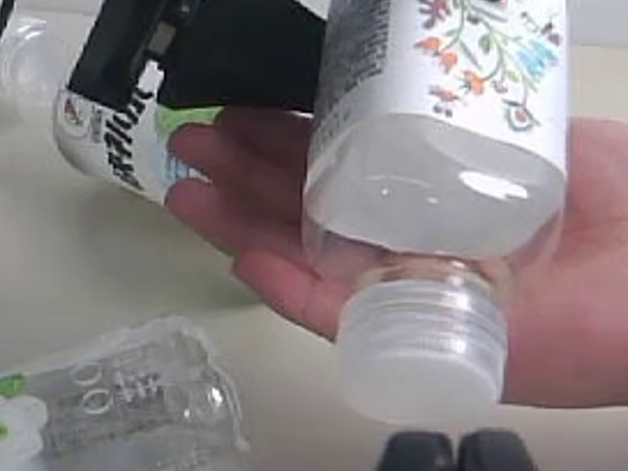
From this vantage point, how far off is pixel <356, 107>, in m? No need to be exact.
=> It's about 0.22 m away.
Depth ordering question: pixel <372, 35> in front of pixel <529, 379> relative to the camera? Answer yes or no.
=> Yes.
Between pixel <347, 65> and pixel <88, 245>, which is at greater depth?
=> The more distant is pixel <88, 245>.
